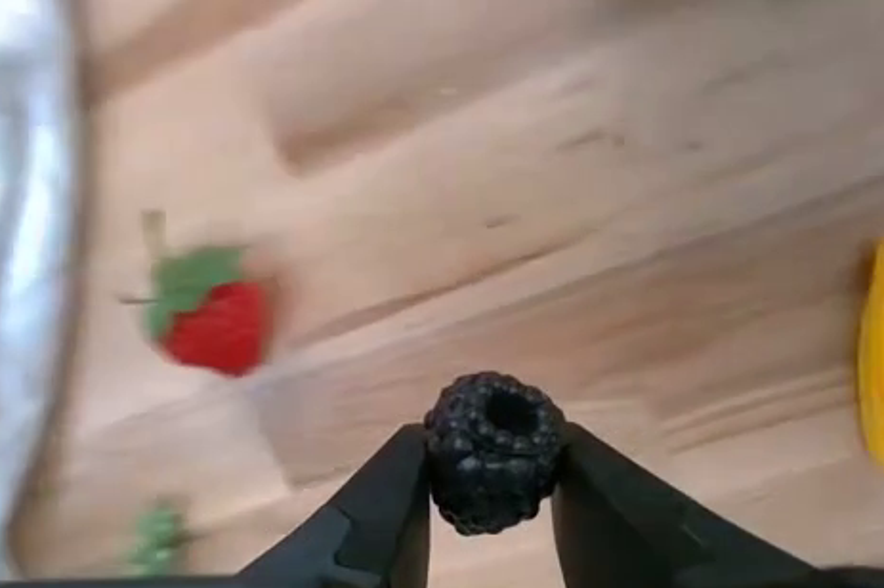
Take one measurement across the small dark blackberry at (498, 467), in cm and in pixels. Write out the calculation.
Actual span ≈ 2.6 cm
Opposite edges: (491, 370), (503, 530)
Span in pixels = sqrt((503 - 491)^2 + (530 - 370)^2) = 160 px
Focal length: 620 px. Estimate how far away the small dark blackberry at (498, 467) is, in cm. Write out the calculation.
Distance from the camera = focal length * actual span / span in pixels = 620 * 2.6 / 160 = 10.1 cm
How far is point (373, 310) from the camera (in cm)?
19.0
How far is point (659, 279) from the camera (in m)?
0.177
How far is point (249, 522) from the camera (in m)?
0.213
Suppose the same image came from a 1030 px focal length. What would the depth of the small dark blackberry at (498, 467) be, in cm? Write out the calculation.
Distance from the camera = focal length * actual span / span in pixels = 1030 * 2.6 / 160 = 16.7 cm
